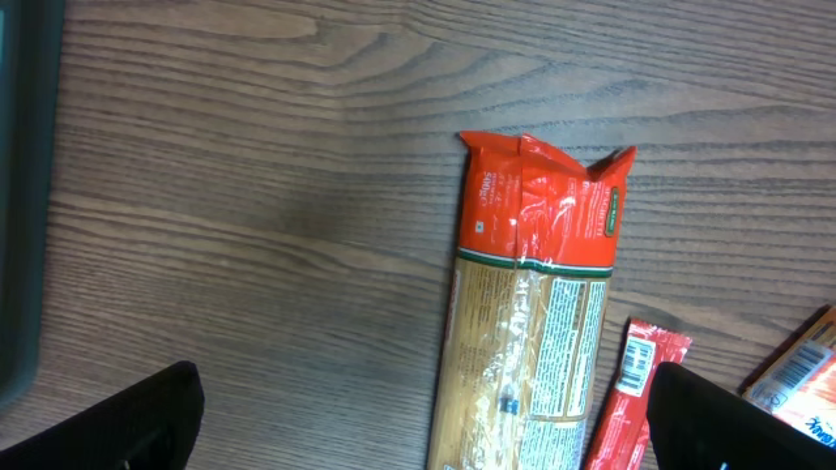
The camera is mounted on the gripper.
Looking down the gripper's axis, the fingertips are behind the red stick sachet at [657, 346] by 4.7 inches.
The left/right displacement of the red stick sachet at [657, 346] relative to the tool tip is 5.4 inches right.
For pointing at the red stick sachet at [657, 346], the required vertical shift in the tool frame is down.
